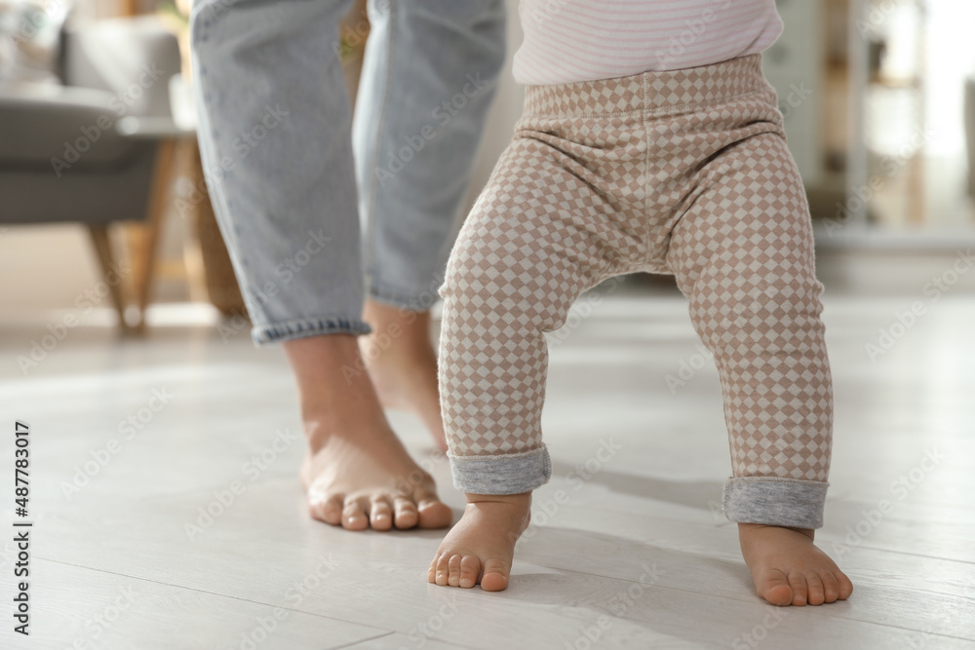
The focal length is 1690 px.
[INFO] width of the checkered pants seen at (x=650, y=218) in scene: 0.27 meters
[INFO] the elastic waistband seen at (x=649, y=91) major axis length: 0.18 meters
[INFO] depth of the elastic waistband seen at (x=649, y=91): 1.23 meters
